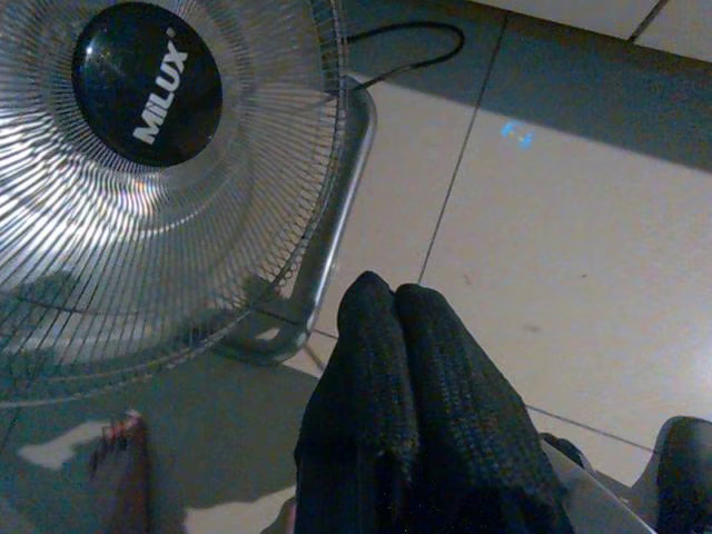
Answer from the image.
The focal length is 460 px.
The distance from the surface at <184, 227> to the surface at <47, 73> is 4.9 in.
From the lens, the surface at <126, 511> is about 24.3 in away.
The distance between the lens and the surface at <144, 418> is 26.2 in.
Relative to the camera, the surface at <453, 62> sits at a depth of 25.8 in.
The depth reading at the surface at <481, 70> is 25.5 in.
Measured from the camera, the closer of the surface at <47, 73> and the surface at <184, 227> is the surface at <47, 73>.
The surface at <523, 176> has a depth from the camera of 24.4 in.
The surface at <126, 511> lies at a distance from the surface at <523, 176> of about 28.1 in.
